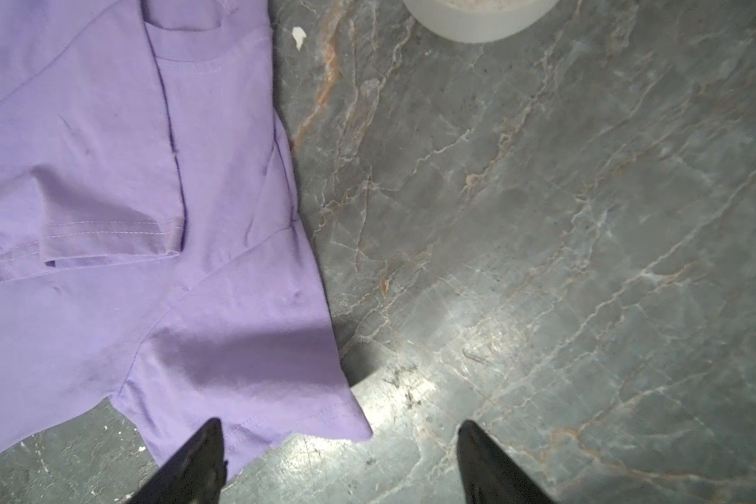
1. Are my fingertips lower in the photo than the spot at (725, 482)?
No
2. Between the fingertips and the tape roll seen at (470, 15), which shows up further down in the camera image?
The fingertips
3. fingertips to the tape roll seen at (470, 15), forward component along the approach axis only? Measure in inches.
4.0 in
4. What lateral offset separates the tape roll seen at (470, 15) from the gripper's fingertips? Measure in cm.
Right by 5.9 cm
